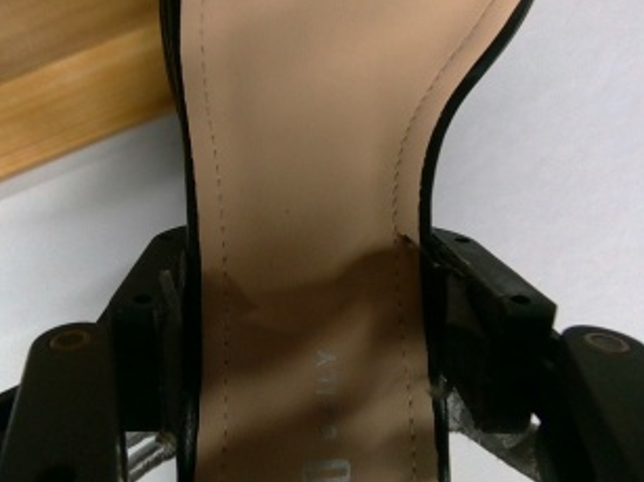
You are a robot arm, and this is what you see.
Looking at the point at <611, 300> and the point at <158, 156>, what sits nearer the lens is the point at <158, 156>.
In this photo, of the point at <487, 78> and the tan insole seen at <301, 135>, the one closer to the camera is the tan insole seen at <301, 135>.
Weighing the point at <84, 147> against the point at <462, 63> for camera distance, the nearer is the point at <462, 63>.
The depth at the point at <179, 263> is 0.083 m.
The camera is separated from the point at <254, 363> by 0.084 m.
